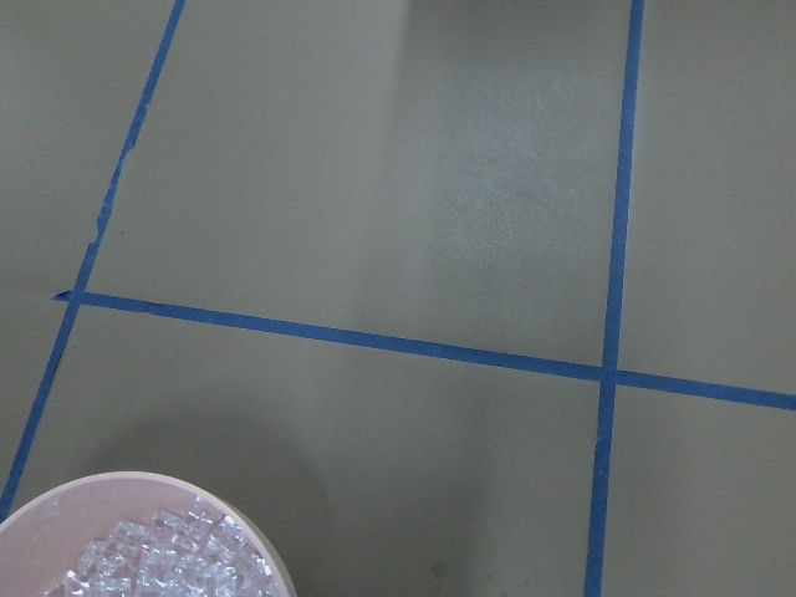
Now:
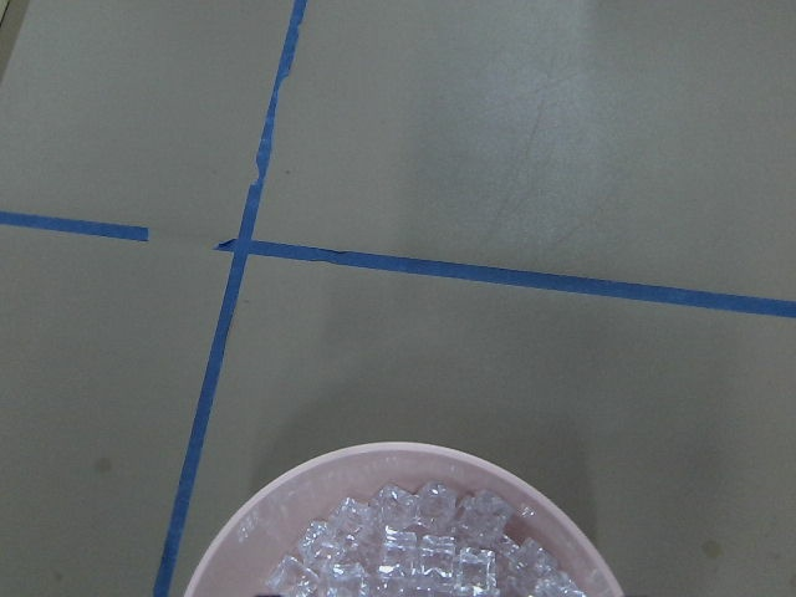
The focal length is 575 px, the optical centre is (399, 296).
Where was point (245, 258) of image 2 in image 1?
[77, 307]
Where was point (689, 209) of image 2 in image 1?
[451, 277]
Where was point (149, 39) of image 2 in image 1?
[19, 111]
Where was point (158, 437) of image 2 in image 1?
out of view
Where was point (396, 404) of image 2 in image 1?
[191, 440]
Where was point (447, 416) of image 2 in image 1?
[233, 450]
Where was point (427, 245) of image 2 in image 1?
[233, 301]
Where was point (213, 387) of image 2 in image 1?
[37, 421]
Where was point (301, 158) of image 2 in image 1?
[135, 221]
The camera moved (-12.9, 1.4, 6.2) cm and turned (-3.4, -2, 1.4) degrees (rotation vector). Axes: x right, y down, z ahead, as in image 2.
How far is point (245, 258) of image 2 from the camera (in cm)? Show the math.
Match in image 1: (77, 307)
Lens distortion: small
Without the rotation = (77, 307) rotated by (3.4, 2, -1.4) degrees = (103, 280)
Parallax in x = 103 - 245 = -142 px
Pixels from centre = 103 - 399 = -296 px
Depth = (focal length × move right - pixels from centre × move ahead) / parallax = (575 × (-12.9) - (-296) × 6.2) / (-142) = (-7417.5 - (-1835.2)) / (-142) = -5582.3 / (-142) = 39.3 cm
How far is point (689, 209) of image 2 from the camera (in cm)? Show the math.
Match in image 1: (451, 277)
Lens distortion: small
Without the rotation = (451, 277) rotated by (3.4, 2, -1.4) degrees = (471, 241)
Parallax in x = 471 - 689 = -218 px
Pixels from centre = 471 - 399 = 72 px
Depth = (focal length × move right - pixels from centre × move ahead) / parallax = (575 × (-12.9) - 72 × 6.2) / (-218) = (-7417.5 - 446.4) / (-218) = -7863.9 / (-218) = 36.1 cm
